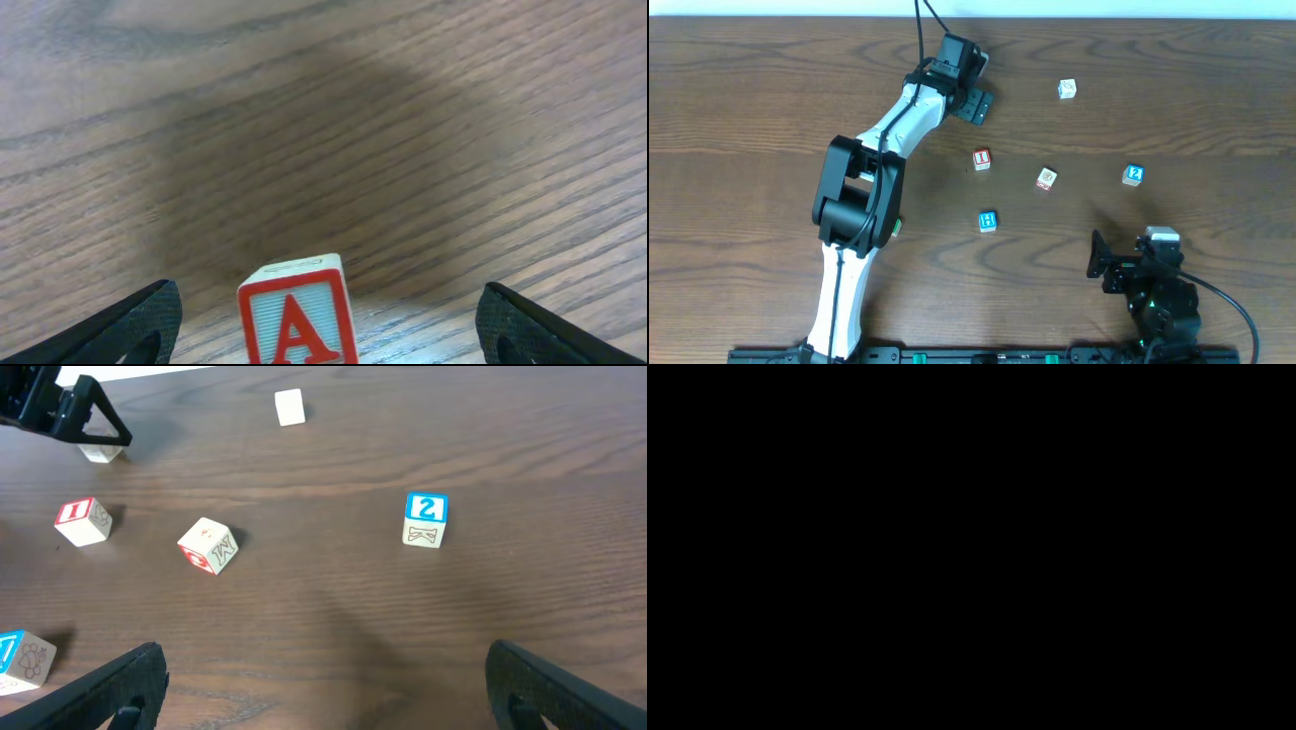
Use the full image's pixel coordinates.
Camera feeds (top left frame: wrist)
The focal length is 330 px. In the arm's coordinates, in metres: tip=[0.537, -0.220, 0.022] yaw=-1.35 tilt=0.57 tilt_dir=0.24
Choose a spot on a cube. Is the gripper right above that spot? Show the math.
Cube: pixel (298, 315)
Spot straight below the gripper: (322, 298)
Offset right in the image: about -0.007 m
Offset up in the image: about -0.005 m
Image right, in the arm's axes = (cos(yaw), sin(yaw)) = (cos(-1.35), sin(-1.35)) = (0.219, -0.976)
Image up, in the arm's axes = (-sin(yaw), cos(yaw)) = (0.976, 0.219)
Move = offset right * image right + offset up * image up = -0.007 * (0.219, -0.976) + (-0.005) * (0.976, 0.219) = (-0.006, 0.006) m
Goal = tip + move = (0.537, -0.220) + (-0.006, 0.006) = (0.531, -0.214) m
Length of the move = sqrt((-0.006)^2 + 0.006^2) = 0.008 m
Lined up (within 0.02 m)? 0.008 < 0.02, so yes
